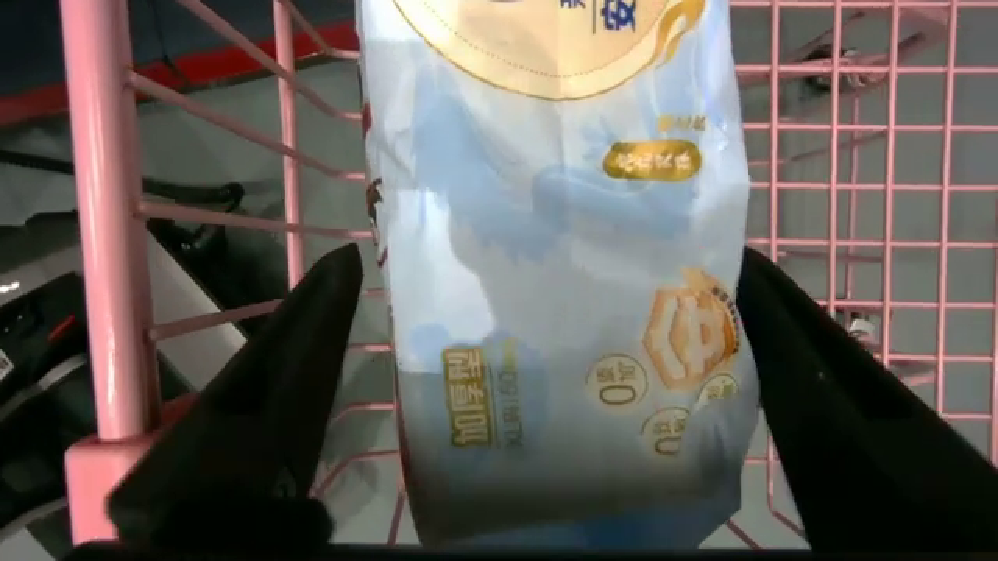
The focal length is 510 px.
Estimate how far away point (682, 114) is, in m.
0.097
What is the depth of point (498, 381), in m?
0.100
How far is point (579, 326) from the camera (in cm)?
9.8
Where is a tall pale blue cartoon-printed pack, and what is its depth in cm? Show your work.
Pixel: (559, 165)
Edge pixels: (386, 279), (740, 265)
Size in pixels = sqrt((740 - 386)^2 + (279 - 265)^2) = 354 px
Actual size ≈ 6.9 cm
Depth = focal length * actual size / size in pixels = 510 * 6.9 / 354 = 9.9 cm
